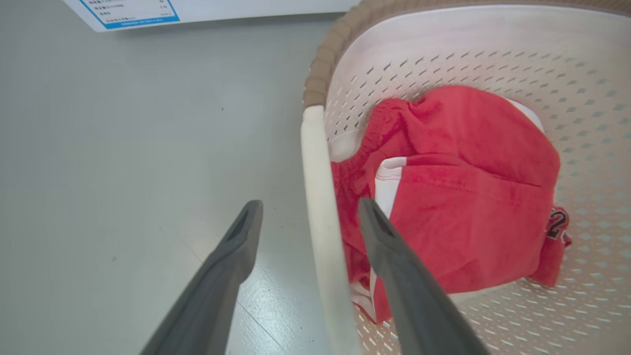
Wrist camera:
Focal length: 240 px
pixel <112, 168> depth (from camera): 22.8 cm
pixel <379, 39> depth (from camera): 14.6 cm
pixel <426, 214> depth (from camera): 16.0 cm
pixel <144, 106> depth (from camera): 23.7 cm
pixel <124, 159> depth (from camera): 23.0 cm
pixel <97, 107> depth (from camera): 23.1 cm
